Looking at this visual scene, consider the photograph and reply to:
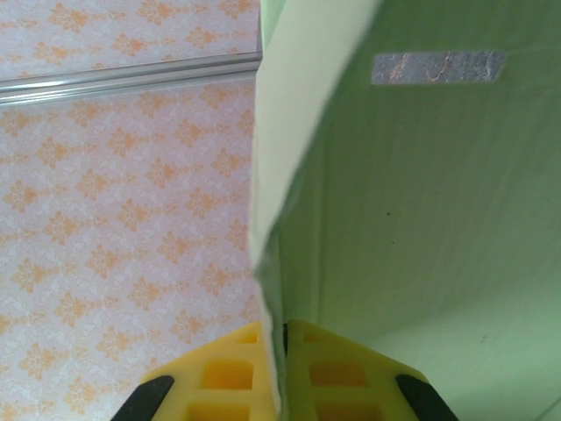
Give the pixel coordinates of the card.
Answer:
(421, 202)

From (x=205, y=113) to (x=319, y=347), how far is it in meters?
0.66

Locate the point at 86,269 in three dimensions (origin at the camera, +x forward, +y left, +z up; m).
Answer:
(0.597, 0.347, -0.109)

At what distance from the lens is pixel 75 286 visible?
590mm

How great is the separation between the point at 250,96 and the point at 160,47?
184mm

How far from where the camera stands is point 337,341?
76 millimetres

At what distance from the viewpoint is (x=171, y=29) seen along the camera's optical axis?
0.57 m

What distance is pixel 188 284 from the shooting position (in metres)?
0.61

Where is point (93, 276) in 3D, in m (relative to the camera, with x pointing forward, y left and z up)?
(0.596, 0.334, -0.121)

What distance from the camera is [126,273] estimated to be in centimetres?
60.4

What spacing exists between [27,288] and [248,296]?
37.8cm

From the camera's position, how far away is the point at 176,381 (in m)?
0.06

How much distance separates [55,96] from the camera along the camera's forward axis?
2.054 feet

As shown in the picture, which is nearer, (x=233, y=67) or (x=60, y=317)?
(x=60, y=317)

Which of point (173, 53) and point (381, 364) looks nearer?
point (381, 364)

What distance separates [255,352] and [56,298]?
0.65 meters

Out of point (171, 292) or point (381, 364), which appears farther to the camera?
point (171, 292)

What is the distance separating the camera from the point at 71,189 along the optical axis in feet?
2.02
